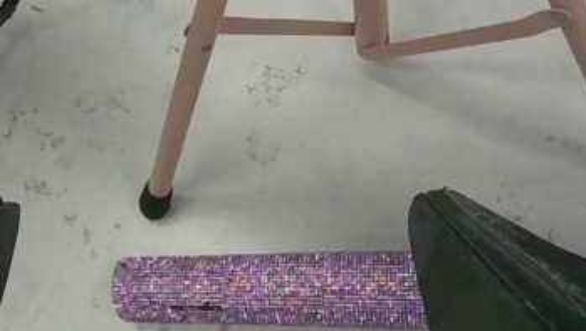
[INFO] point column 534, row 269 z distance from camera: 0.100 m
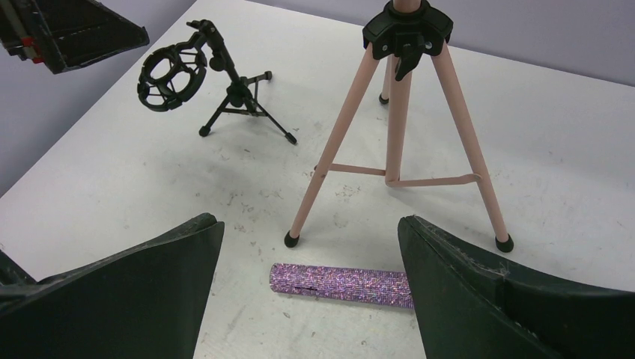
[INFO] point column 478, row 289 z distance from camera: 0.079 m
